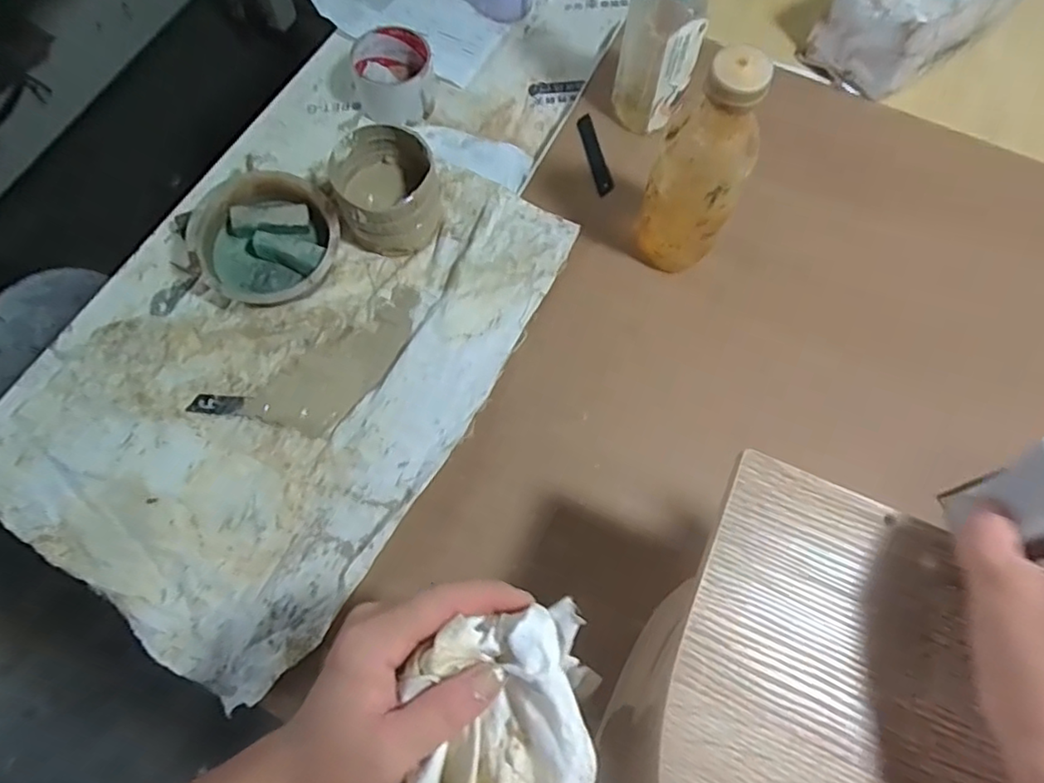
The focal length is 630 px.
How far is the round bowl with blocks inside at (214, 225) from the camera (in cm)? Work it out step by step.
Edges: (184, 239), (339, 238)
Physical size ≈ 14.1 cm
Apparent size = √((339 − 184)² + (239 − 238)²) = 155 px
Depth = focal length × physical size / apparent size = 630 × 14.1 / 155 = 57.3 cm
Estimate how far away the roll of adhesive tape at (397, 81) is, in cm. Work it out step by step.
Edges: (393, 25), (393, 125)
Physical size ≈ 10.1 cm
Apparent size = 125 − 25 = 100 px
Depth = focal length × physical size / apparent size = 630 × 10.1 / 100 = 63.6 cm
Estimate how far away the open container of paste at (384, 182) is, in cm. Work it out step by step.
Edges: (386, 124), (387, 256)
Physical size ≈ 12.0 cm
Apparent size = √((387 − 386)² + (256 − 124)²) = 132 px
Depth = focal length × physical size / apparent size = 630 × 12.0 / 132 = 57.3 cm
